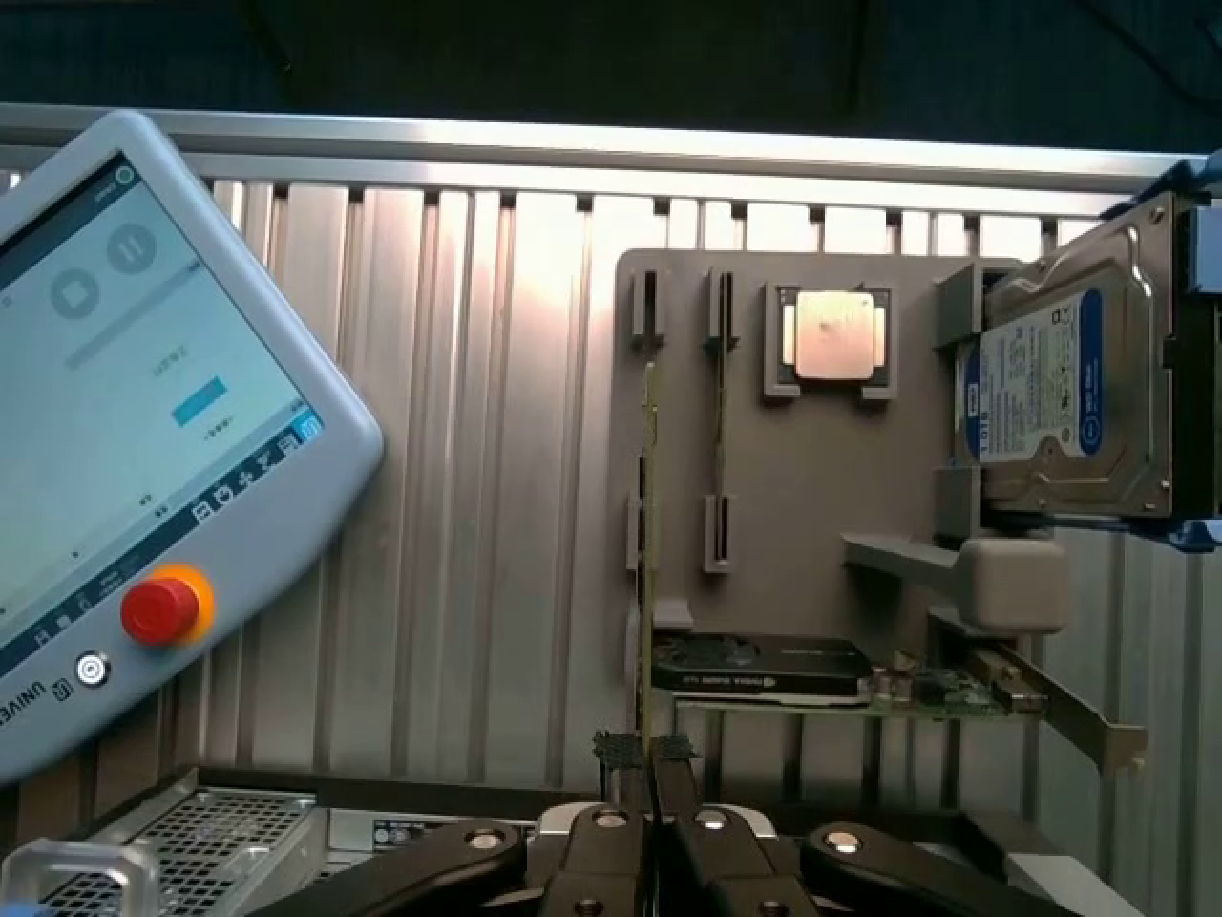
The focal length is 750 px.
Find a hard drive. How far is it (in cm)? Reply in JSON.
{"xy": [1083, 386], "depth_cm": 26.5}
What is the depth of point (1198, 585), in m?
0.380
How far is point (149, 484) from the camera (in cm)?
35.2
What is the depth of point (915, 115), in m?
1.241
